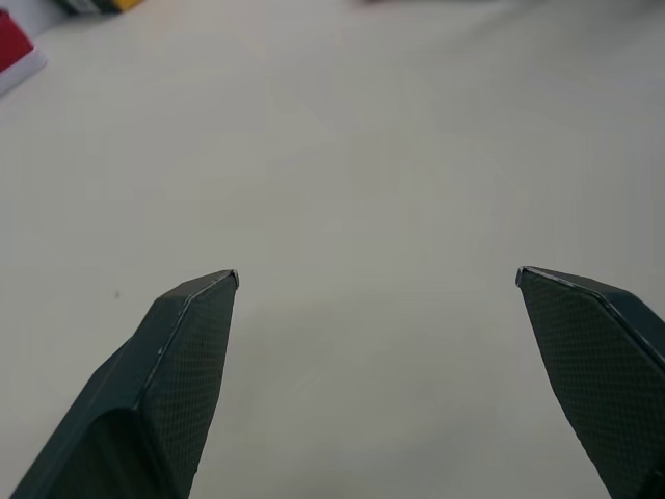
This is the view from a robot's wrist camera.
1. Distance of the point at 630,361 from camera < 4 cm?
no
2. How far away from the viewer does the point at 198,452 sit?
7.3 cm
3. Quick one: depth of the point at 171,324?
6.6 cm
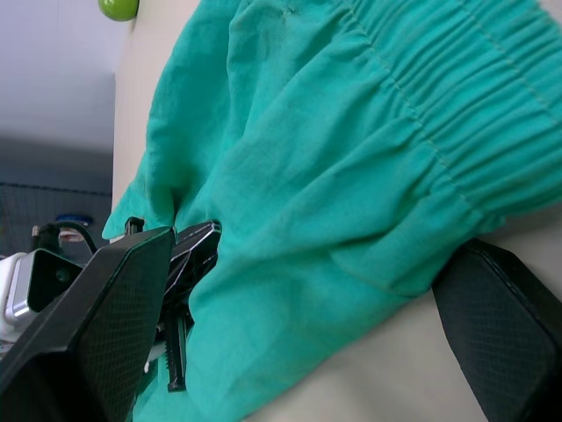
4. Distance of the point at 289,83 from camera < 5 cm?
no
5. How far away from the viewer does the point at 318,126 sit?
8.6 cm
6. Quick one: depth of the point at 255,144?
10.5 cm
